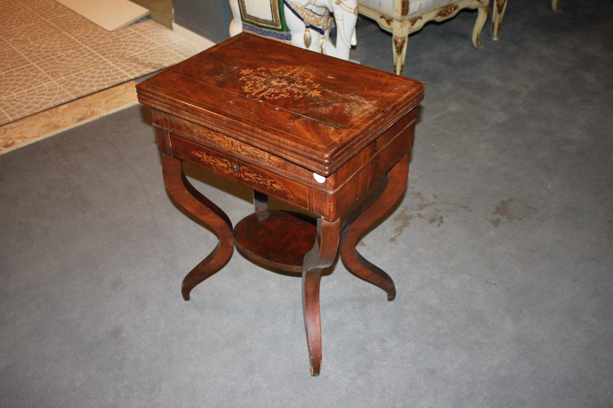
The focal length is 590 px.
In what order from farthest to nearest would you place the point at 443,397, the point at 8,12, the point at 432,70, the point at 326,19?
1. the point at 8,12
2. the point at 432,70
3. the point at 326,19
4. the point at 443,397

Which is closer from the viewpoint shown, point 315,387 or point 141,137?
point 315,387

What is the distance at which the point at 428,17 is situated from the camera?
10.7ft

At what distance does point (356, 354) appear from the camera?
6.37 feet

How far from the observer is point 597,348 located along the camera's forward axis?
6.29ft

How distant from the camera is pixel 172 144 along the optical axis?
5.61 ft

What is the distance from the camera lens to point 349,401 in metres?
1.81

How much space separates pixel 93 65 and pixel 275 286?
2236 mm

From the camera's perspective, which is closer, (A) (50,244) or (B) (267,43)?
(B) (267,43)

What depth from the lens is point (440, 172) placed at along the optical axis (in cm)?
268

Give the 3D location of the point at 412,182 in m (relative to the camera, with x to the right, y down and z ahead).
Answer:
(0.47, -0.10, 2.63)

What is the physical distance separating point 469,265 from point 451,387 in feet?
1.81

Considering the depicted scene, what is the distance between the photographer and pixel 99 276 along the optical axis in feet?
7.40

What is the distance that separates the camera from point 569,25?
386 cm

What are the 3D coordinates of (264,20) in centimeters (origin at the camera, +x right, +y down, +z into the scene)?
(-19, -83, 268)

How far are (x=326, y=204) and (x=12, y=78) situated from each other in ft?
9.39

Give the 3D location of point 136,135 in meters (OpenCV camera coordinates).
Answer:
(-0.86, -0.35, 3.01)

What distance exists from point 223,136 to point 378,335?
0.89 meters

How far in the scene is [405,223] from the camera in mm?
2428

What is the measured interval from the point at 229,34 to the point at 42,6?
2.06m

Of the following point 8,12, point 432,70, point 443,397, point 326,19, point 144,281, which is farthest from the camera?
point 8,12

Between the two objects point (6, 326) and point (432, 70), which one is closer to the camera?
point (6, 326)

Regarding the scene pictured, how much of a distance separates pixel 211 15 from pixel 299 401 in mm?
2519
